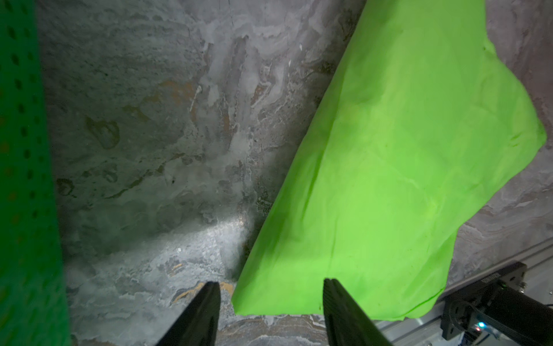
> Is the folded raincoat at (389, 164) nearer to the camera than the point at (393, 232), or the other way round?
the folded raincoat at (389, 164)
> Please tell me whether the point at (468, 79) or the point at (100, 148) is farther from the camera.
the point at (468, 79)
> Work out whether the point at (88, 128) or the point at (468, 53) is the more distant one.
the point at (468, 53)
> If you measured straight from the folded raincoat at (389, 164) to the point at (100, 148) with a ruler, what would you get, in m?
0.167 m
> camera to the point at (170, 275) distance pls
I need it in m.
0.131 m
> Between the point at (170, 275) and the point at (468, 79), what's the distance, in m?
0.234 m
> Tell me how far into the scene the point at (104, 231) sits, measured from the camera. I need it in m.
0.112 m
